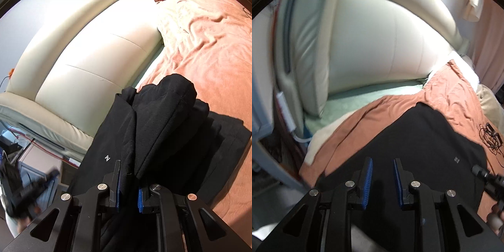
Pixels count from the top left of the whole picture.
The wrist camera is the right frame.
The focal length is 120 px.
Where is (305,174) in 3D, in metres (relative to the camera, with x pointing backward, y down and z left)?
(-0.206, 0.102, 0.157)

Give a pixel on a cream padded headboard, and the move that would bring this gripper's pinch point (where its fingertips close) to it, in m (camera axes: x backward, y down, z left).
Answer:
(382, 48), offset (-0.219, -0.307, -0.010)

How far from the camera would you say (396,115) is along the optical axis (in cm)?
38.6

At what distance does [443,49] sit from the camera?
2.035 feet

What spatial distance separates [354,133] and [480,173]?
31.9 centimetres

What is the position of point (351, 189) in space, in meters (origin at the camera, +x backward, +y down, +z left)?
(-0.066, 0.040, 0.017)

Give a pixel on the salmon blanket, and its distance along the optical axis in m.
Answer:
(450, 91), 0.573 m

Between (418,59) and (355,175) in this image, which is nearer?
(355,175)

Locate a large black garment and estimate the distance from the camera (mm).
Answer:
(430,145), 214 mm

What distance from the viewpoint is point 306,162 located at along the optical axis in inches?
8.75

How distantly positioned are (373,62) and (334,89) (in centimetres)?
15.9

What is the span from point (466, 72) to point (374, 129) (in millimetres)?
928

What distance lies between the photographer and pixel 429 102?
511 millimetres

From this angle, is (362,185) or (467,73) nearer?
(362,185)

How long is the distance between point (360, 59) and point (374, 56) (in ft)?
0.165

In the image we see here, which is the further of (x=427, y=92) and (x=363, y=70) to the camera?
(x=427, y=92)

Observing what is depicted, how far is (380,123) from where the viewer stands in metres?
0.332

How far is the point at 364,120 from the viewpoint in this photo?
316mm

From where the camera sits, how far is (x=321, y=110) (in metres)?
0.339

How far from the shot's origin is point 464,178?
17.3cm
